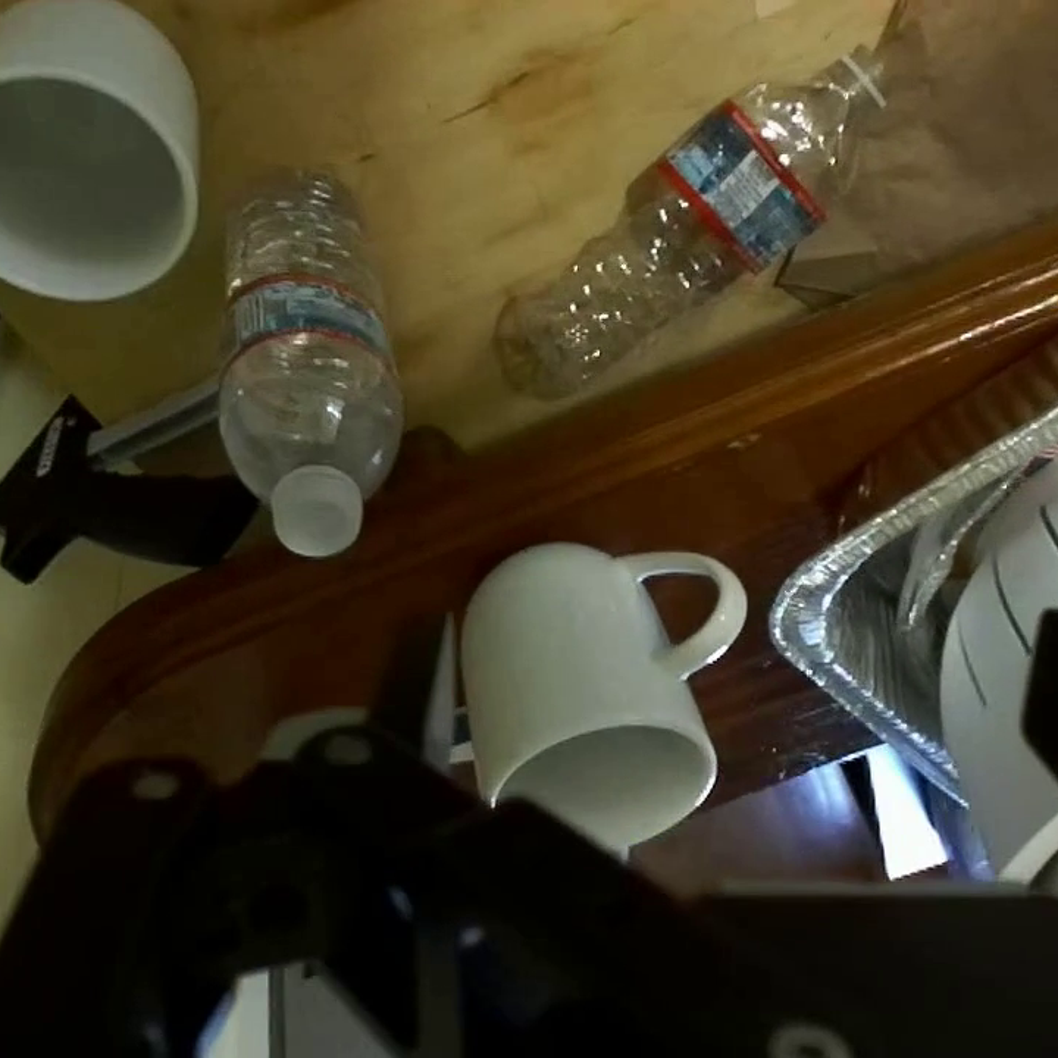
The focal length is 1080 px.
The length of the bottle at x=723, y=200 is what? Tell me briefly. 21.5 centimeters or so.
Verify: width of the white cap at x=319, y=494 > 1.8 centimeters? yes
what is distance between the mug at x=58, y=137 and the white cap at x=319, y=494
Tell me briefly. Approximately 19.8 centimeters.
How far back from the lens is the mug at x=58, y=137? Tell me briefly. Looks like 41.5 centimeters.
